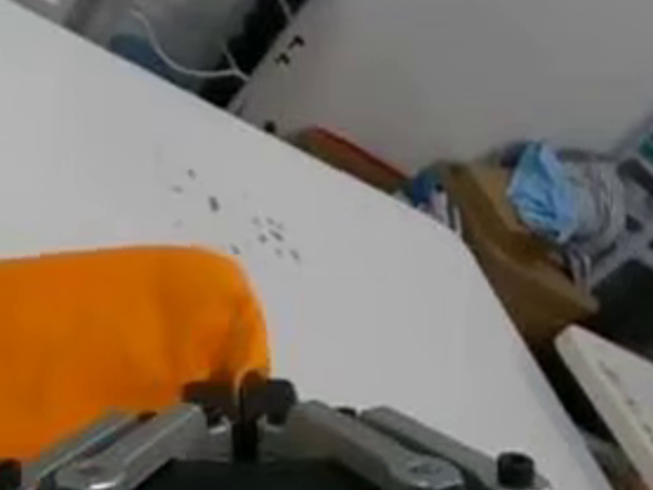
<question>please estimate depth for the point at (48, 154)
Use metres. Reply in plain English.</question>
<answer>0.44 meters from the camera.</answer>
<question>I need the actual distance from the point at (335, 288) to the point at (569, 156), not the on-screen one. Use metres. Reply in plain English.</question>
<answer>That's roughly 2.09 meters.</answer>
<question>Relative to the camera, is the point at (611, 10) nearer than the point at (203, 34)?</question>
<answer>No.</answer>
